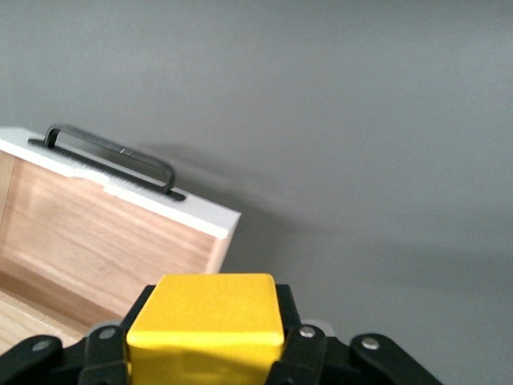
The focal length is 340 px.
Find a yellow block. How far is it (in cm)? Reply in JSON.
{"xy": [205, 337], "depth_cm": 10.1}
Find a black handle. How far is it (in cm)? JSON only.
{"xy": [75, 132], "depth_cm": 39.7}
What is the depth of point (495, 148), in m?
0.44
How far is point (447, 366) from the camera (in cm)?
51.5
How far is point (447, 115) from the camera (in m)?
0.44
